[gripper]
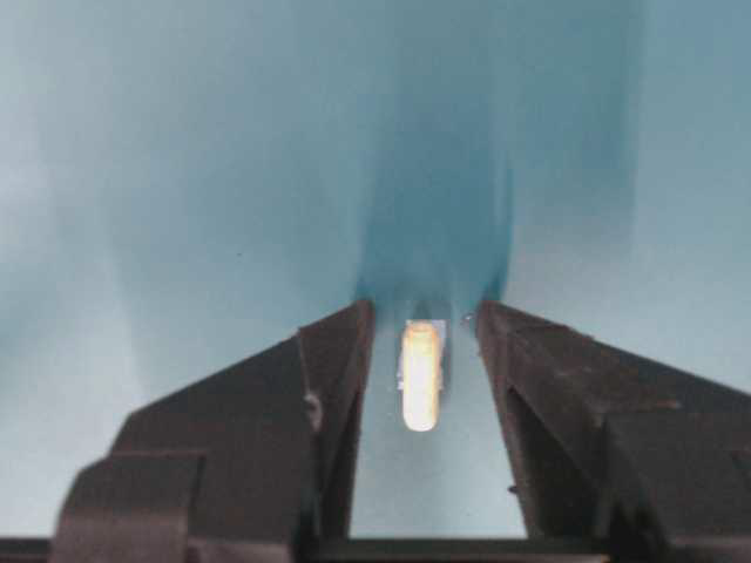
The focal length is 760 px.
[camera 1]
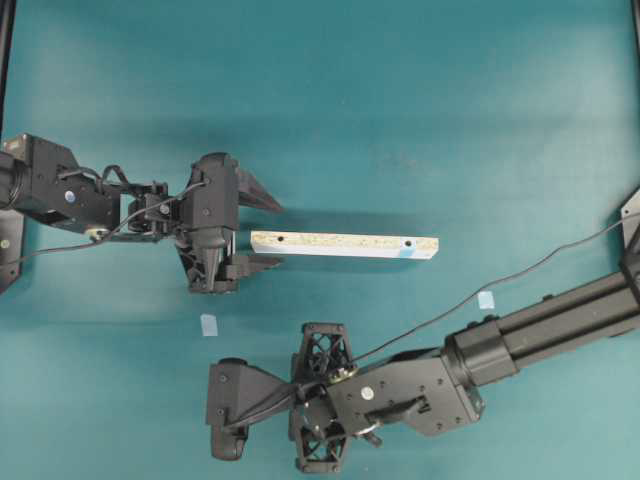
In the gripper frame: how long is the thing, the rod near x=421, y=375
24 millimeters

